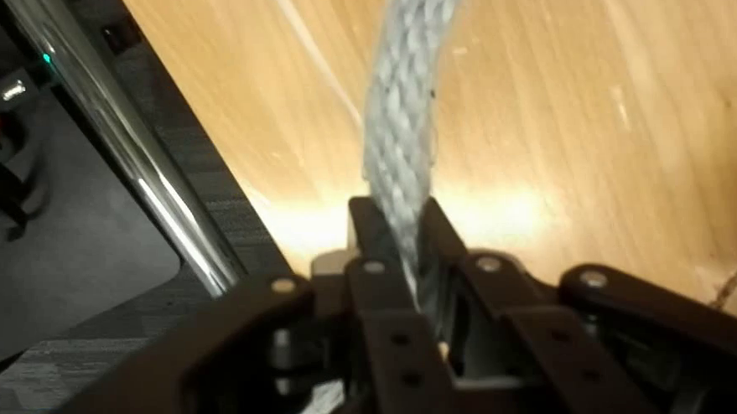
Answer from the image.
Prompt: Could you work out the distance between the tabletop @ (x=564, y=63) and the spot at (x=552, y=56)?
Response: 0.5 cm

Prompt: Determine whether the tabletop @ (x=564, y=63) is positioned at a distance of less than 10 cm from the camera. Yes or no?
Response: No

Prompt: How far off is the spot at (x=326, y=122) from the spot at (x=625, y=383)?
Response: 20.6 cm

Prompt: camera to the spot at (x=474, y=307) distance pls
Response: 12.1 cm

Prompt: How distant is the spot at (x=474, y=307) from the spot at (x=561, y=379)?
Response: 3.3 cm

